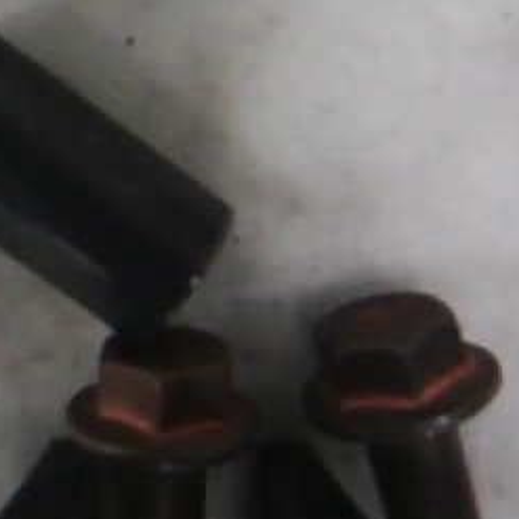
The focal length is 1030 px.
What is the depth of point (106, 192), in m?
0.102
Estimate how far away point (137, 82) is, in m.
0.114
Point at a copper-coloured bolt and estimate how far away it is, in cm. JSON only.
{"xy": [160, 402], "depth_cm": 10.4}
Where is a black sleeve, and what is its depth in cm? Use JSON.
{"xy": [55, 202], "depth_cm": 10.1}
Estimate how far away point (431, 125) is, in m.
0.115
